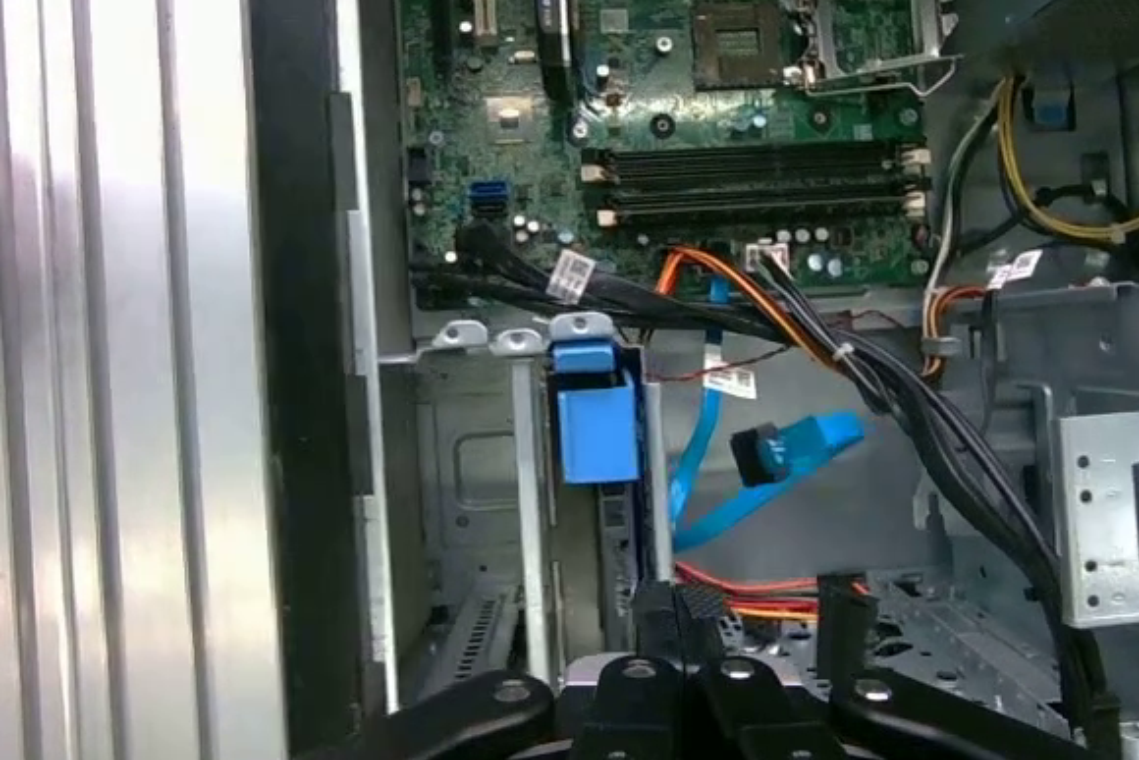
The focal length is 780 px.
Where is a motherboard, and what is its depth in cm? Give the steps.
Location: (670, 40)
Edge pixels: (403, 65), (925, 65)
Size in the image = 925 - 403 = 522 px
Actual size ≈ 23.9 cm
Distance = focal length · actual size / size in the image = 780 · 23.9 / 522 = 35.7 cm
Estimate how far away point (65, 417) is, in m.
0.366
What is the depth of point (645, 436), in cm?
23.3
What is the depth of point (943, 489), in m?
0.266
